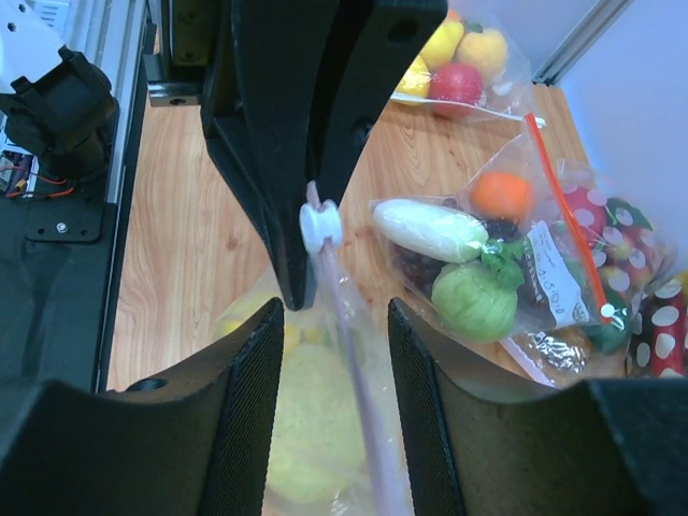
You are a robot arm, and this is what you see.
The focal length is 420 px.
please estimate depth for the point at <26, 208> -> approximately 441 millimetres
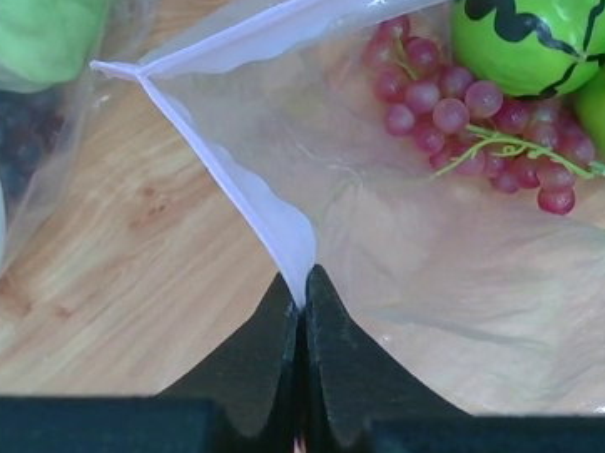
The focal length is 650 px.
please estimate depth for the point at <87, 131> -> approximately 356 millimetres
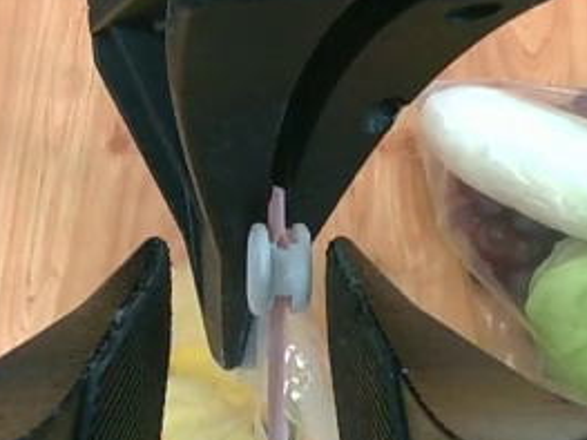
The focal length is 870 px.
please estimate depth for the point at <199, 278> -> approximately 184 millimetres
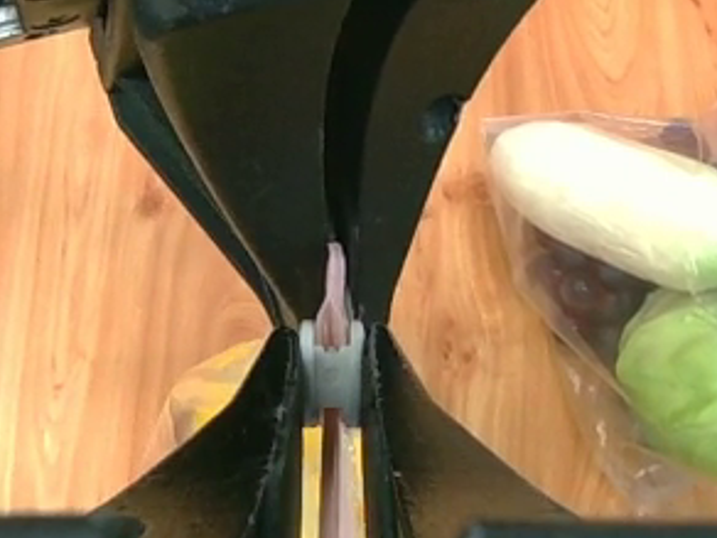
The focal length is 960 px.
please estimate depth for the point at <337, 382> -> approximately 143 millimetres
